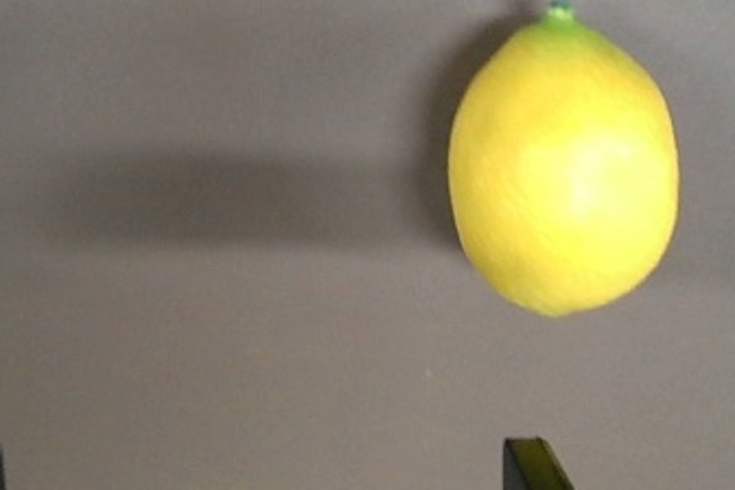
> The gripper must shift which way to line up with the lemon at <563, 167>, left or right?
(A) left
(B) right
B
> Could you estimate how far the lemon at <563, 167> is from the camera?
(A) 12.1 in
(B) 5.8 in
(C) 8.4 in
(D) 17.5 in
C
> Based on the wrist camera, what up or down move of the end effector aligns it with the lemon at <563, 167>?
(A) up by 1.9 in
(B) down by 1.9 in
A
